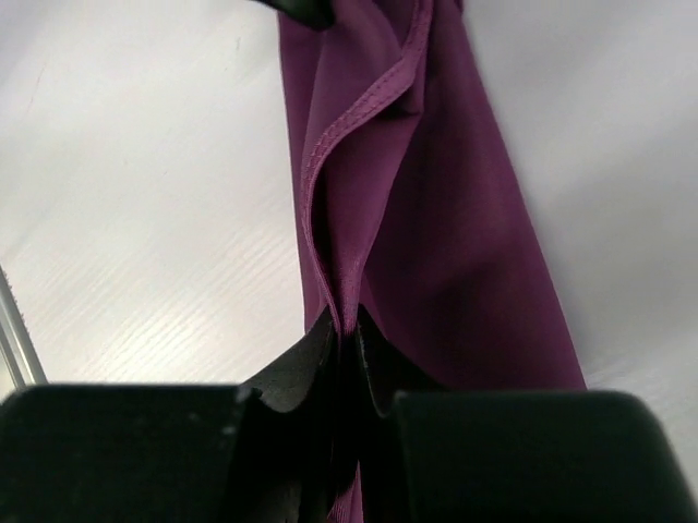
**Question:** Which is nearer to us in this shot, the spot at x=190, y=172 or the cloth at x=436, y=218?
**Answer:** the cloth at x=436, y=218

**Question:** Which is nearer to us in this shot, the spot at x=8, y=293 or the spot at x=228, y=116?
**Answer:** the spot at x=228, y=116

**Question:** Which is nearer to us in this shot, the spot at x=179, y=52 or the spot at x=505, y=220?
**Answer:** the spot at x=505, y=220

**Question:** Which is nearer to us in this shot, the spot at x=474, y=107 or the spot at x=194, y=362?
**Answer:** the spot at x=474, y=107

